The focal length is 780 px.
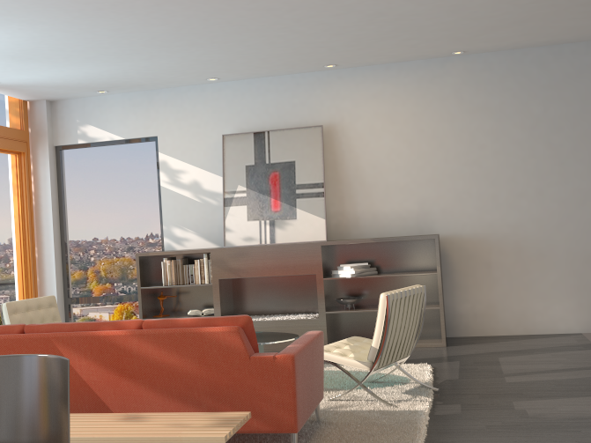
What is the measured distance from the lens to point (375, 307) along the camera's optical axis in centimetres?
856

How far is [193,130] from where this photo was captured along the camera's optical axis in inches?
372

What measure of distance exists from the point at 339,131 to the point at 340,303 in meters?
2.01

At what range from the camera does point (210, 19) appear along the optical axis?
21.7ft

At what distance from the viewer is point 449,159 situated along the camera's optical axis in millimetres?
8844

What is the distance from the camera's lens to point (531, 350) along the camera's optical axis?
765 cm

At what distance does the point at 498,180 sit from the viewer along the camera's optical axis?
28.7ft

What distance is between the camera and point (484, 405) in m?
5.55

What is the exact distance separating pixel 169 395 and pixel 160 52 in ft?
13.7

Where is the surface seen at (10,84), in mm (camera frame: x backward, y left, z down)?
(-8596, 3191, -1537)

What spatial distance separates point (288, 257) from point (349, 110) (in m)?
1.90

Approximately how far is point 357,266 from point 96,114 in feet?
12.6

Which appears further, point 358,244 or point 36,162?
point 36,162

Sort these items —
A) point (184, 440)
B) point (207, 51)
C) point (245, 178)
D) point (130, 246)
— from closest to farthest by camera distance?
point (184, 440) < point (207, 51) < point (245, 178) < point (130, 246)

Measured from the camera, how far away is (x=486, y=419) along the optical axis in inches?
203

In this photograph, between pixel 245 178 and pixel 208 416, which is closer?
pixel 208 416

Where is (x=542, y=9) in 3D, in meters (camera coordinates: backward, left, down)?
(-7.07, -2.21, -1.91)

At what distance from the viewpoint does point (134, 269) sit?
381 inches

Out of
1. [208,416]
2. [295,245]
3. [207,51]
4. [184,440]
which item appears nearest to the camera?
[184,440]

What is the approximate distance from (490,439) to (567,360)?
8.69 feet

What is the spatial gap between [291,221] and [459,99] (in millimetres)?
2337

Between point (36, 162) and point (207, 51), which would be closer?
point (207, 51)

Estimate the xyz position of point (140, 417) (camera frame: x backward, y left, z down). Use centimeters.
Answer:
(-422, 84, 106)
